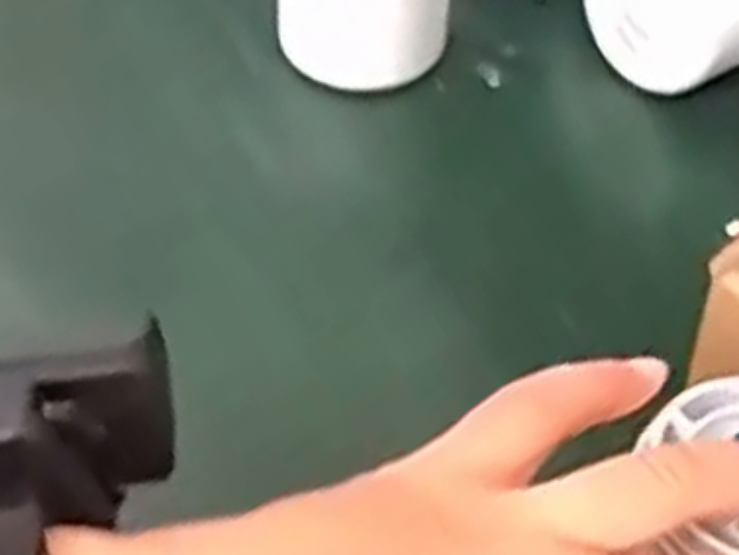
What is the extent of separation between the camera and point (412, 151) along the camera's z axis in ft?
1.704

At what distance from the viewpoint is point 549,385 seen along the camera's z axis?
31.0cm

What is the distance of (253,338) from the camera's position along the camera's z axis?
54.0cm

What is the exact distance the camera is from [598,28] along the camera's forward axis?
0.496 m

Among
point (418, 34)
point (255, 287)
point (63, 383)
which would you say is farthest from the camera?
point (255, 287)

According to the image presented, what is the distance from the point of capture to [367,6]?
0.469 metres

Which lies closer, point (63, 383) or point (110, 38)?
point (63, 383)

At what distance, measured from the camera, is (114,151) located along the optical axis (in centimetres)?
52.1

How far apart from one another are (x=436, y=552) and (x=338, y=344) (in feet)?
0.896

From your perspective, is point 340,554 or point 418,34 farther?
point 418,34

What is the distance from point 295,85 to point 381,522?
0.265m

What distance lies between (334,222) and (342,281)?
2.3 cm

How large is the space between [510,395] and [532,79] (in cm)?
22.6

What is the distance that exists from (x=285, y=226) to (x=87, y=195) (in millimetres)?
73

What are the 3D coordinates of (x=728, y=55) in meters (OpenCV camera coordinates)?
(0.119, -0.074, 0.475)

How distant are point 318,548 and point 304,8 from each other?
0.263m

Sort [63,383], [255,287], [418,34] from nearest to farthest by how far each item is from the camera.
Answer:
[63,383], [418,34], [255,287]

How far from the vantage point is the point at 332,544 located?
27.1 cm

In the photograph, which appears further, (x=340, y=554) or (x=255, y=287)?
(x=255, y=287)

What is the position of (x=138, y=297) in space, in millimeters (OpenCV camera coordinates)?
(-87, 7, 532)

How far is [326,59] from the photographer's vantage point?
49.4cm

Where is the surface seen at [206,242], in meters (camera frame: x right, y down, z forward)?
(-0.061, -0.013, 0.530)

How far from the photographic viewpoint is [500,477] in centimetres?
29.2
